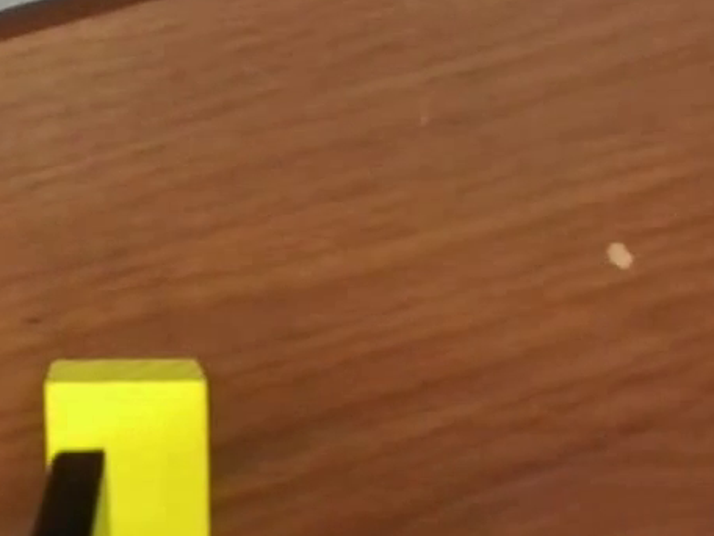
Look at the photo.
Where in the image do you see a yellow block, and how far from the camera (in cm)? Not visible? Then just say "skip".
<155, 461>, 22.2 cm
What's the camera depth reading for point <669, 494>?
About 25.5 cm.
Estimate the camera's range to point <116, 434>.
About 22.1 cm.
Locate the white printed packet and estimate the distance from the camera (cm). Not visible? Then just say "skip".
skip
